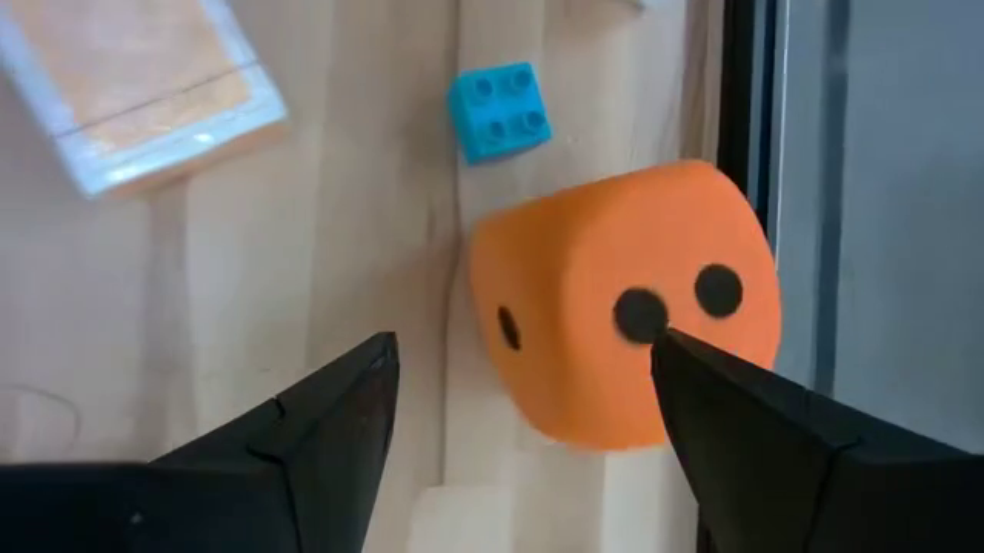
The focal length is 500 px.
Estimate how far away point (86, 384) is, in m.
0.169
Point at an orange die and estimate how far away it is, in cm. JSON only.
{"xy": [631, 255], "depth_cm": 14.2}
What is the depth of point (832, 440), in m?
0.061
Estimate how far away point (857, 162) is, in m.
0.277
